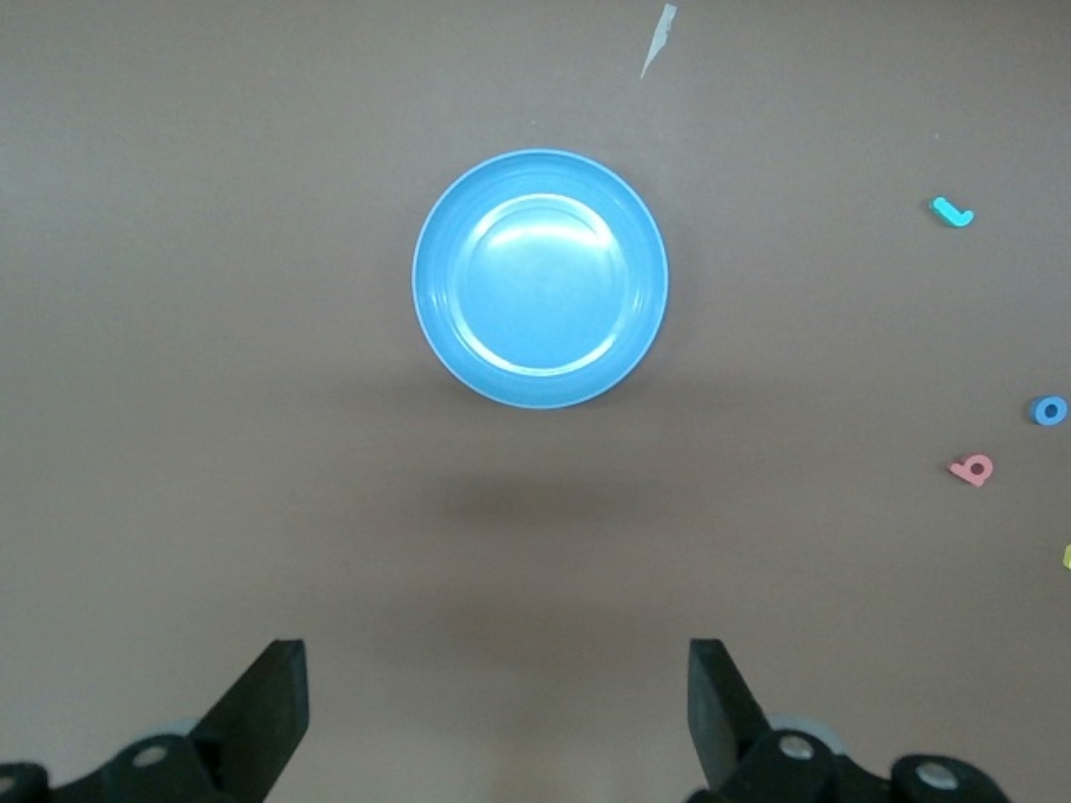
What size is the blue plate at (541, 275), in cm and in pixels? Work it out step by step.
True size ≈ 19.7 cm
Edge pixels: (540, 151), (540, 407)
Size in pixels = 407 − 151 = 256 px
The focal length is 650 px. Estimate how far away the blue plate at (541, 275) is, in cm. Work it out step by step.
Distance from the camera = focal length × true size / size in pixels = 650 × 19.7 / 256 = 50.0 cm
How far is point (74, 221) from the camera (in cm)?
52.3
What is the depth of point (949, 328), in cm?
52.2
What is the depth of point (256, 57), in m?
0.49
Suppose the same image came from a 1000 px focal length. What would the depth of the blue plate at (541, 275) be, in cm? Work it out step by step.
Distance from the camera = focal length × true size / size in pixels = 1000 × 19.7 / 256 = 77.0 cm
